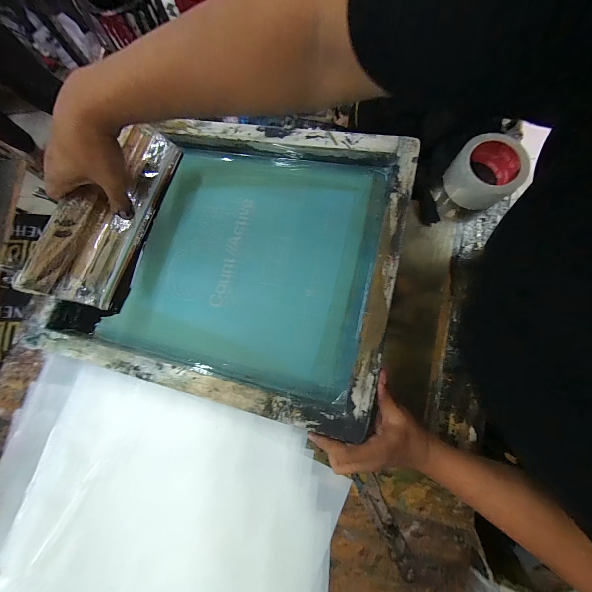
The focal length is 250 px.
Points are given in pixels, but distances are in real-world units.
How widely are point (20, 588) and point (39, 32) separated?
6.810 feet

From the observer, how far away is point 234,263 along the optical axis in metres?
0.39

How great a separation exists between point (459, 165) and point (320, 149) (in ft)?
0.73

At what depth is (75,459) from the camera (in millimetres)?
373

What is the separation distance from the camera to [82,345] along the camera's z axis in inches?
14.30

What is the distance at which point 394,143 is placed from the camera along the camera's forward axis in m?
0.35

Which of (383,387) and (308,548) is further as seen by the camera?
(308,548)

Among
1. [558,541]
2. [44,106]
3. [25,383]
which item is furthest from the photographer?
[44,106]

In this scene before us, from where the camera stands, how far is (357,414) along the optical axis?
0.29 m

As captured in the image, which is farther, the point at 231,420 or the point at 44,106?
the point at 44,106

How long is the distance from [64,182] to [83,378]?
298 millimetres

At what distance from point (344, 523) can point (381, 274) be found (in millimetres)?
347

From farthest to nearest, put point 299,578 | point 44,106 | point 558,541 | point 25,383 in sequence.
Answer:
point 44,106
point 25,383
point 299,578
point 558,541

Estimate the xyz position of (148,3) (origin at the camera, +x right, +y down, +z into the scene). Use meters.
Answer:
(-0.211, -0.419, 0.358)

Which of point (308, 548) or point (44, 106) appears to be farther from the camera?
point (44, 106)

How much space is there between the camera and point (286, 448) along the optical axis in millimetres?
369

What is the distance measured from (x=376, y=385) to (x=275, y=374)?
13.1 centimetres

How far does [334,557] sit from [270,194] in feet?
1.74

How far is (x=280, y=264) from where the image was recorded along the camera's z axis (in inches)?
14.84

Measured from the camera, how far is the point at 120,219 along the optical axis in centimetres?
34.3

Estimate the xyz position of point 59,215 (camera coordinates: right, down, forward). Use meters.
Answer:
(-0.286, -0.097, 0.302)

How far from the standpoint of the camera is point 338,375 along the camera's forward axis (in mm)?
331

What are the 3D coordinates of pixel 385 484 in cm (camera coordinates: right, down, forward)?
(12.7, 26.9, 35.6)
